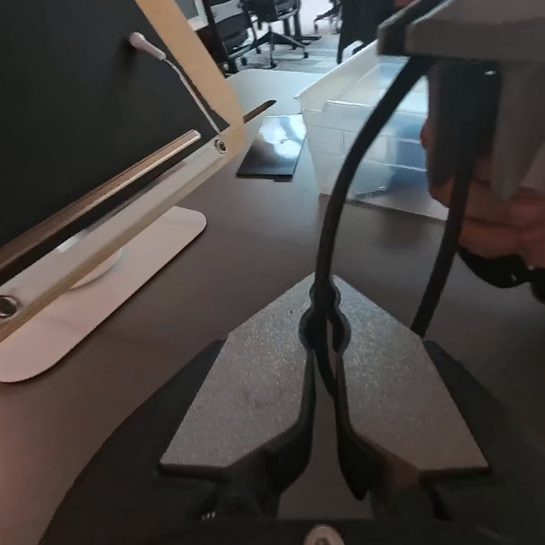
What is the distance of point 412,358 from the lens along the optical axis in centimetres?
8.3

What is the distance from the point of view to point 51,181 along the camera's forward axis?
0.240m

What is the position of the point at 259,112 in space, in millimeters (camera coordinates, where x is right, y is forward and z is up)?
(-9, 619, 259)

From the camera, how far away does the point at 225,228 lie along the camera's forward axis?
1.260 ft

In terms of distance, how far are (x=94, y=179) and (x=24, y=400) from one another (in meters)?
0.163

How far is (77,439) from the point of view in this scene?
0.235m

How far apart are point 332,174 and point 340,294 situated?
0.935 ft

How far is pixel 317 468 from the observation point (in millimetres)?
188

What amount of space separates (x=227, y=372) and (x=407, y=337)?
0.163 feet

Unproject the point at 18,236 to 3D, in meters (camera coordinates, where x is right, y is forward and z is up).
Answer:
(-0.137, 0.223, 0.017)

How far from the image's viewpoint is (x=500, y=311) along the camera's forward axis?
240 mm

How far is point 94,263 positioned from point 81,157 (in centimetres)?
7.0

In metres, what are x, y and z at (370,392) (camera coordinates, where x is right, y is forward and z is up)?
(0.023, 0.074, -0.028)

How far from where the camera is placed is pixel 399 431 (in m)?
0.064

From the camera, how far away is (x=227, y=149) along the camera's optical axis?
0.313 metres

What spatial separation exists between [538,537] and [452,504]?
0.52 inches

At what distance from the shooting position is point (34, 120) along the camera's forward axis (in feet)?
0.797
